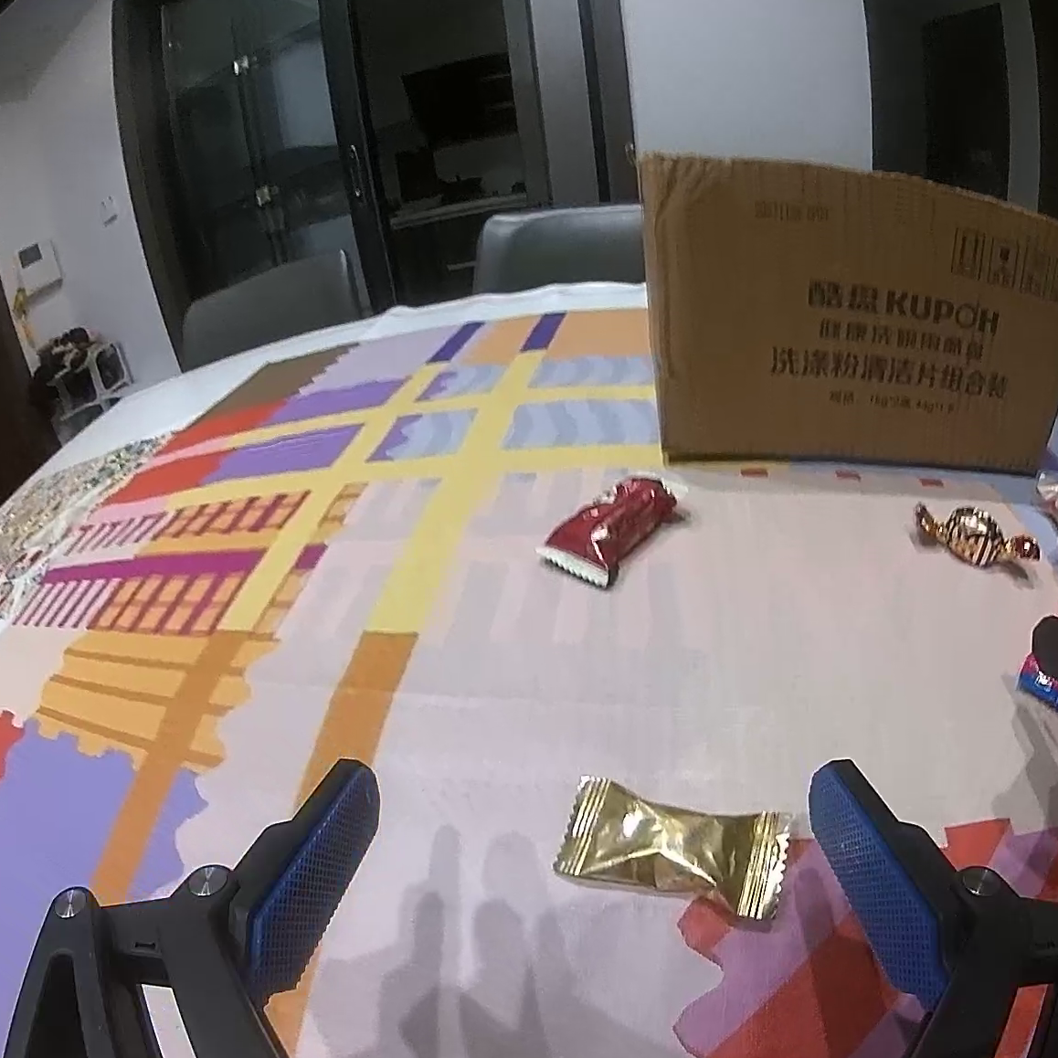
When rendering a z-buffer whose values increase with distance from the camera, which has the larger value, the gold candy at pixel (674, 843) or the red candy at pixel (615, 528)?

The red candy.

Comparing closeness to the camera, which of these claims is accurate: the red candy at pixel (615, 528) is nearer or the gold candy at pixel (674, 843) is nearer?

The gold candy is nearer.

Moving the cardboard box at pixel (862, 322) the greatest distance sideways to touch a side border, which border, left or right, would it touch?

Left.

